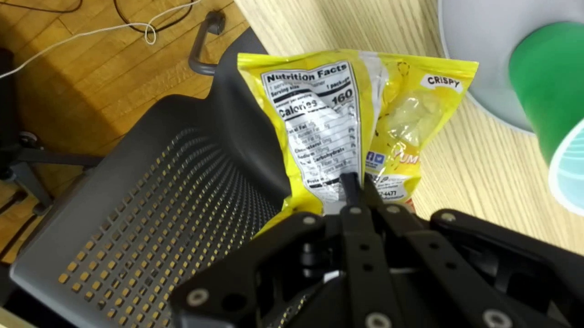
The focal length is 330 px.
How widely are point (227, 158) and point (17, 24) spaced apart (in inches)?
47.84

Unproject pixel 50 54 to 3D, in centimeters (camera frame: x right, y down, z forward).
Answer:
(-92.1, -41.6, 126.7)

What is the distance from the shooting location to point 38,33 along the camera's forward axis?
1.222 m

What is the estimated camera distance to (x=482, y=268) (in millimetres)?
112

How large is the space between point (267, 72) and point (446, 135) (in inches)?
8.29

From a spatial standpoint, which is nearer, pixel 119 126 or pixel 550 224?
pixel 550 224

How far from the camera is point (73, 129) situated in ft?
4.818

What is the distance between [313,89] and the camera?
15.1cm

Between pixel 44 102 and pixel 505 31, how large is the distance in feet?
5.530

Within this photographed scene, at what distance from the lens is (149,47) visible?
3.842 feet

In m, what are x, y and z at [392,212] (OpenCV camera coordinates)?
(0.037, 0.019, 0.127)

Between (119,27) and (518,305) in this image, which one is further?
(119,27)

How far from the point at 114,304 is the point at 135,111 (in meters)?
1.117

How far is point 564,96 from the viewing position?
0.188 m

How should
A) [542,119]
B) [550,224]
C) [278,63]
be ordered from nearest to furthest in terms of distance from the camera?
[278,63] → [542,119] → [550,224]

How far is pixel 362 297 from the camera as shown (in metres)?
0.077

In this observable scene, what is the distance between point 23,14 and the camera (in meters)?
1.189
